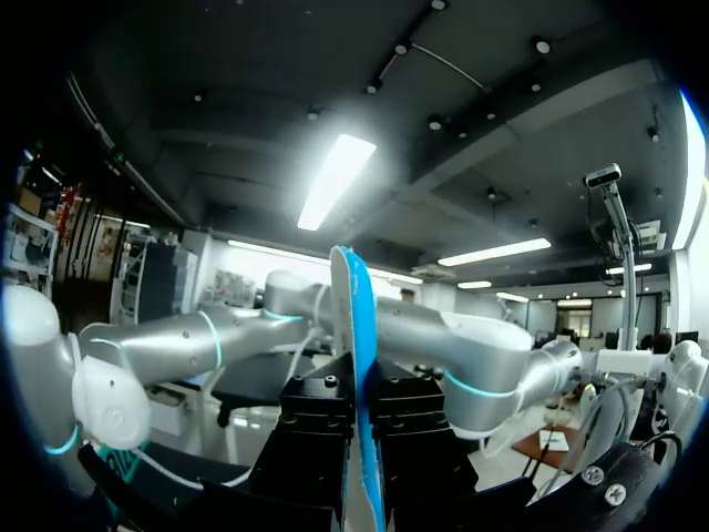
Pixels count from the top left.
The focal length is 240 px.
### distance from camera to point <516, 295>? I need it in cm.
About 512.0 centimeters.

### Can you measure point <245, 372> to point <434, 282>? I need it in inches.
About 189.1 inches, straight-line.

